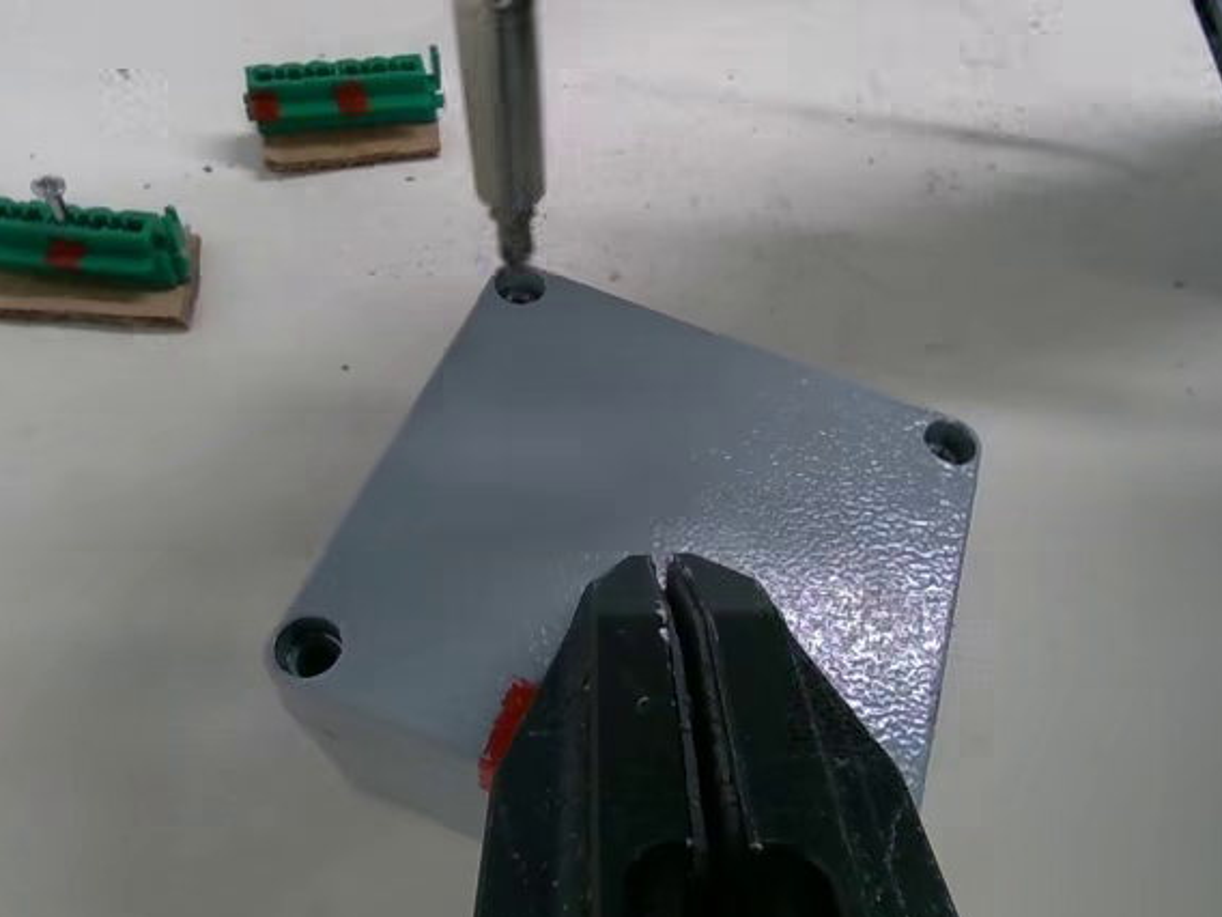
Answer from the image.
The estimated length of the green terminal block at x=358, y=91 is 48 millimetres.
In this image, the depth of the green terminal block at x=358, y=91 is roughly 209 millimetres.
